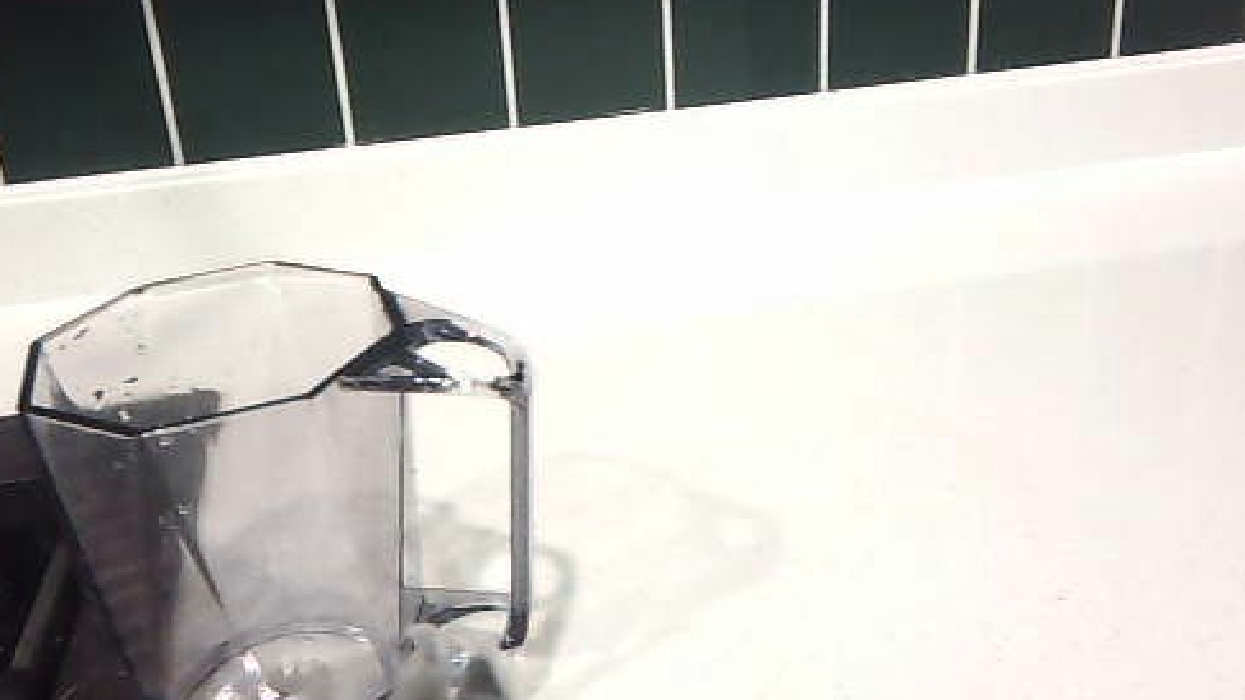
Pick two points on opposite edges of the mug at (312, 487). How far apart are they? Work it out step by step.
True size: about 10.5 cm
Opposite edges: (227, 271), (392, 686)
Size in the image = sqrt((392 - 227)^2 + (686 - 271)^2) = 447 px
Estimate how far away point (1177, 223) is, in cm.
53.0
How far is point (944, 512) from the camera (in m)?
0.343
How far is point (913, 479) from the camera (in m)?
0.360
